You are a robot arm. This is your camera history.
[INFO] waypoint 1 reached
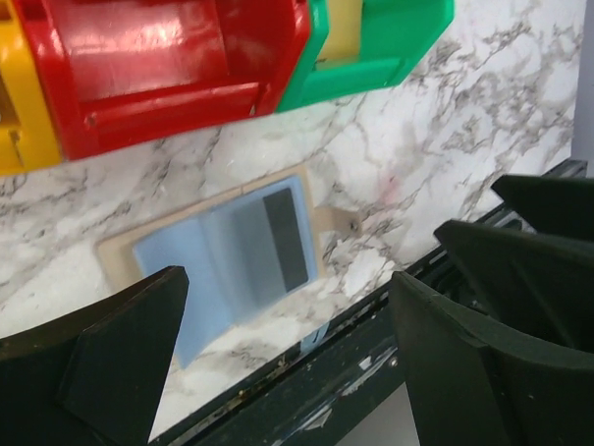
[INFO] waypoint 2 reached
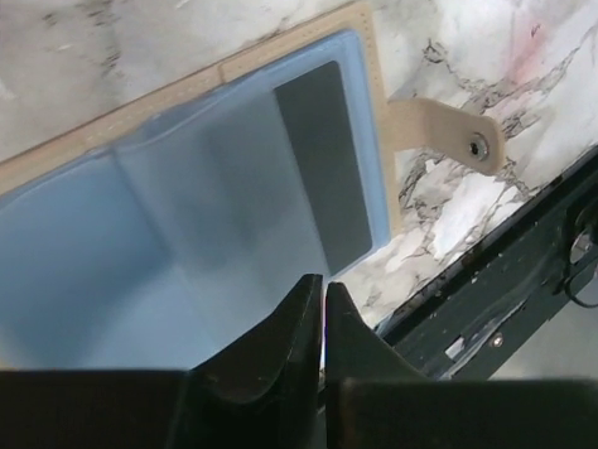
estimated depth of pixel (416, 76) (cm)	19.4
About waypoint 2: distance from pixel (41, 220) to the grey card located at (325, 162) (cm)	9.0
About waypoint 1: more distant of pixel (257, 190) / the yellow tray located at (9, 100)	pixel (257, 190)
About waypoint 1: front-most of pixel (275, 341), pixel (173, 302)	pixel (173, 302)
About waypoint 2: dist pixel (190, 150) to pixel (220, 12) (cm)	4.0
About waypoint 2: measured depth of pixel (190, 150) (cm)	14.9
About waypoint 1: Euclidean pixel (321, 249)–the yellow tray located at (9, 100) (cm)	24.0
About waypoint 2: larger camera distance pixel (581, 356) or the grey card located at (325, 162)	pixel (581, 356)
